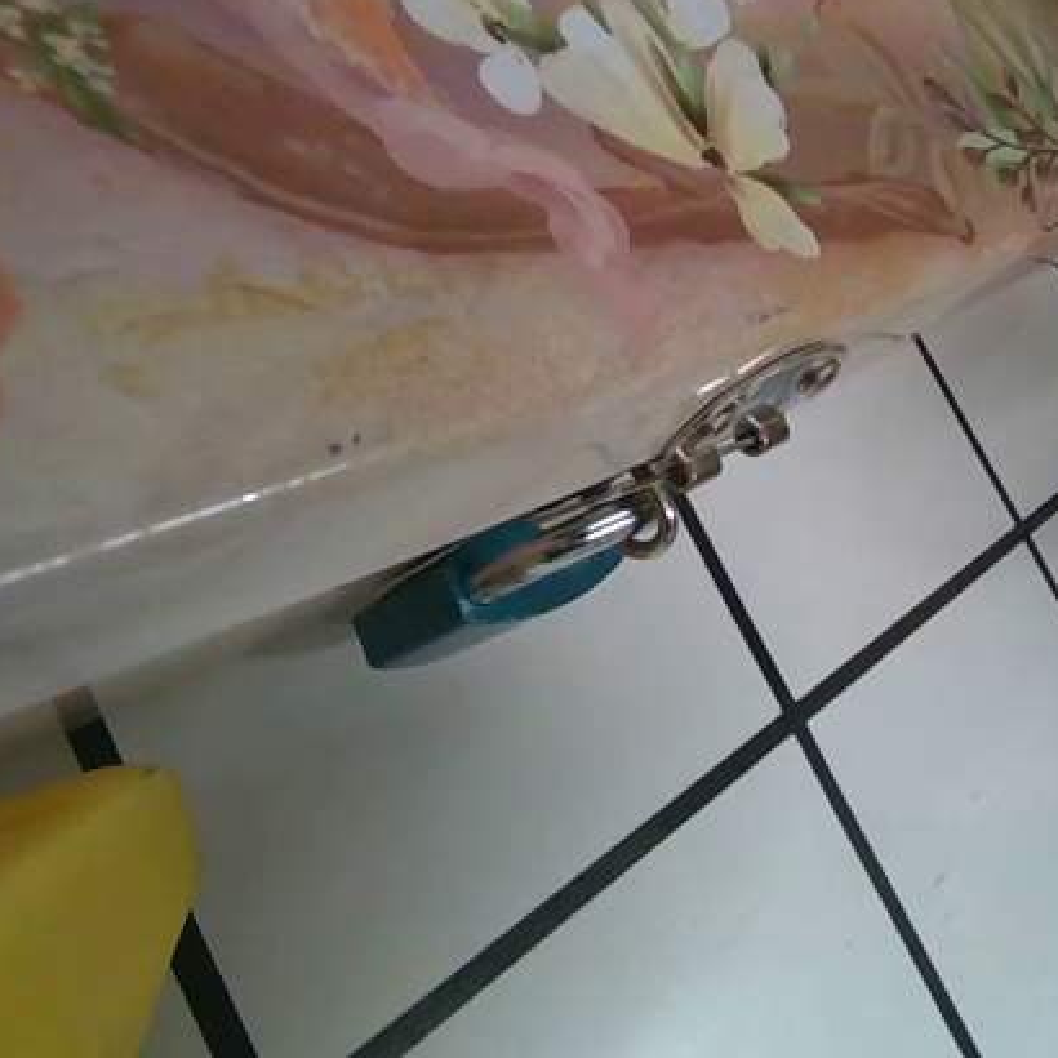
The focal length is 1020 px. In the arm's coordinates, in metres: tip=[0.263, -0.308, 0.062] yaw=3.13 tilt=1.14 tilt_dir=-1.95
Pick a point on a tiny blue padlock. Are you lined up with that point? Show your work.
Tiny blue padlock: pixel (465, 594)
Where the gripper would land if lowered vertically: (426, 884)
Error right in the picture ≈ -0.014 m (measured parallel to the ground, though from here the point appears right of the landing spot)
Error up in the picture ≈ 0.025 m
Picture right, in the arm's axes = (cos(yaw), sin(yaw)) = (cos(3.13), sin(3.13)) = (-1.000, 0.012)
Picture up, in the arm's axes = (-sin(yaw), cos(yaw)) = (-0.012, -1.000)
Move = error right × picture right + error up × picture up = -0.014 × (-1.000, 0.012) + 0.025 × (-0.012, -1.000) = (0.014, -0.025) m
New position = tip + move = (0.263, -0.308) + (0.014, -0.025) = (0.277, -0.333) m
Distance to move = √(0.014² + (-0.025)²) = 0.029 m
Lined up (within 0.02 m)? 0.029 ≥ 0.02, so no
